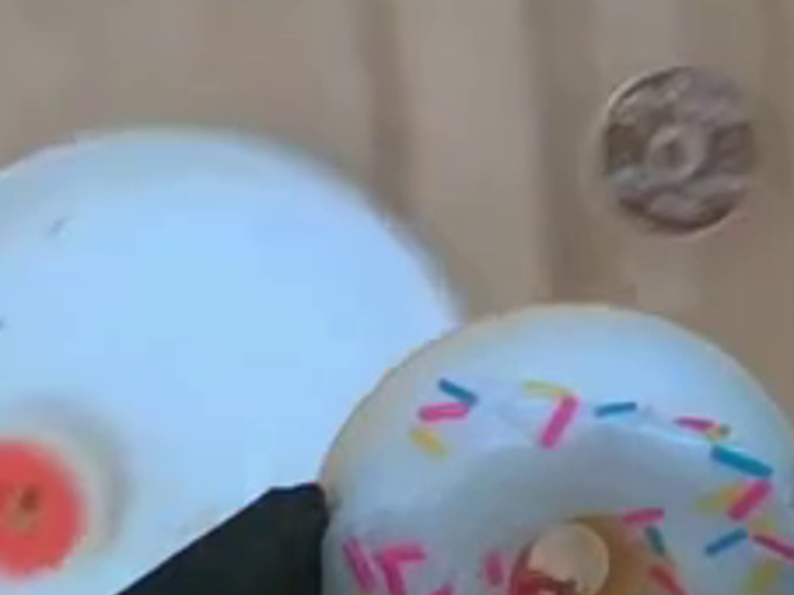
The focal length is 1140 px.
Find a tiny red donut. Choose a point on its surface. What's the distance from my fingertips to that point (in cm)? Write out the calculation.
Where the fingertips would meet: pixel (554, 507), depth ≈ 11.0 cm
Tiny red donut: pixel (15, 502), depth ≈ 33.0 cm
Ahead = object depth − fingertip depth = 33.0 − 11.0 = 22.0 cm
Right of the fingertips ≈ -13.7 cm
Down from the fingertips ≈ 3.7 cm
Distance = √(ahead² + right² + down²) = √(22.0² + (-13.7)² + 3.7²) = 26.2 cm
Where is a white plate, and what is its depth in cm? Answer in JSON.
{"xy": [99, 334], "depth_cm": 34.5}
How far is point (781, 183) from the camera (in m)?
0.333
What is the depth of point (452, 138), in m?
0.336
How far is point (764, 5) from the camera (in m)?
0.329
